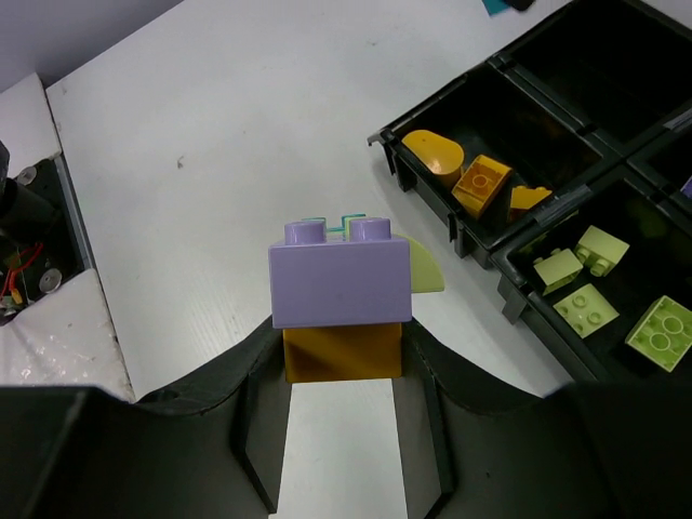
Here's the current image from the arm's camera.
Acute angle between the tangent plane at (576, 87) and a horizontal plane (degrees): 1
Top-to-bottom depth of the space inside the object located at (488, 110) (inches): 3.0
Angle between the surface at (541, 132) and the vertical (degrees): 1
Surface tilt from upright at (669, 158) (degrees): 13
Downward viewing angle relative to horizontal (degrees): 65
